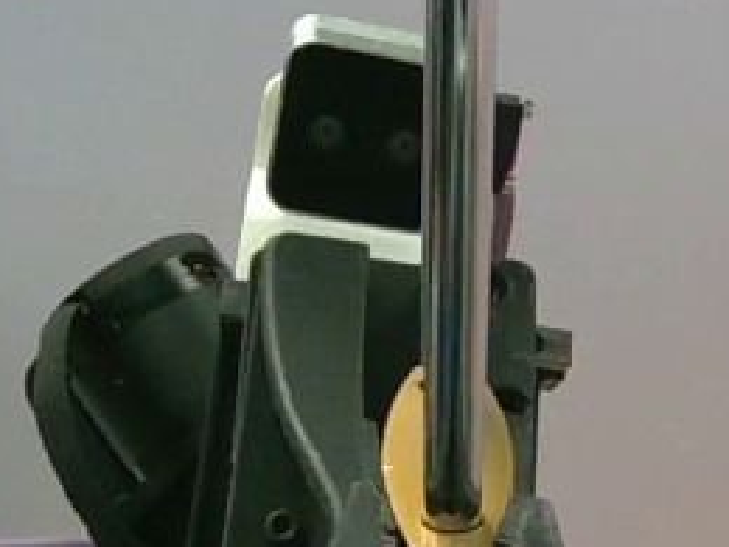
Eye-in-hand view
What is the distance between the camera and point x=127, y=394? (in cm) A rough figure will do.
approximately 33 cm
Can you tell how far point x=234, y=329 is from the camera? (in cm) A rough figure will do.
approximately 27 cm
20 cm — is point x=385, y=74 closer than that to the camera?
no
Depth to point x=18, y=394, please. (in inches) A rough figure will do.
approximately 30 in
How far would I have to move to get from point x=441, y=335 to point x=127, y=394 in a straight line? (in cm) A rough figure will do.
approximately 22 cm
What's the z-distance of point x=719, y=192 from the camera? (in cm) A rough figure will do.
approximately 78 cm
